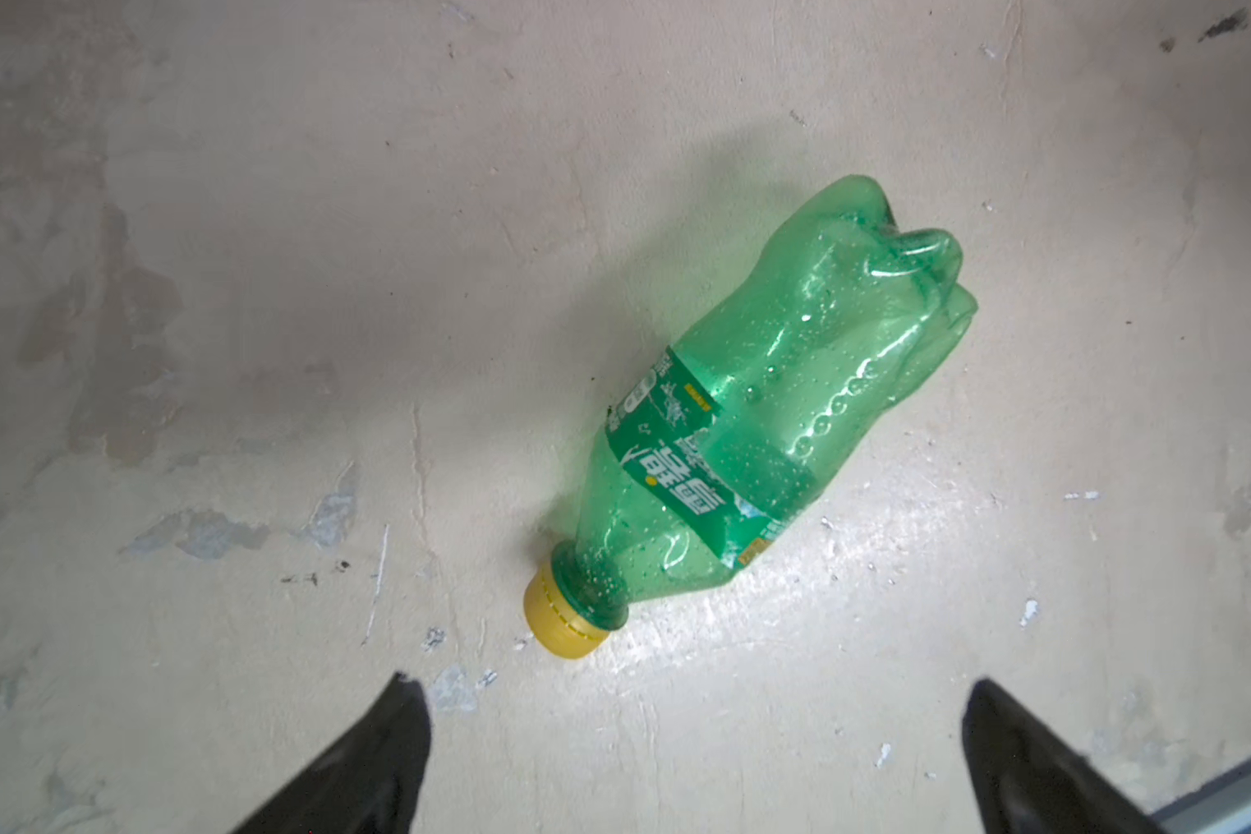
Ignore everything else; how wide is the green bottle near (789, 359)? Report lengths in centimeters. Approximately 5.6 cm
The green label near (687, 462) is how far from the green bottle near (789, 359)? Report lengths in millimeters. Approximately 37 mm
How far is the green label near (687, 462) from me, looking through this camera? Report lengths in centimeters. Approximately 14.4 cm
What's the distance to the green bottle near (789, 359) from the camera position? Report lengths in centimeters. Approximately 14.3 cm
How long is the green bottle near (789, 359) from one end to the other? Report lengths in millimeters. Approximately 156 mm
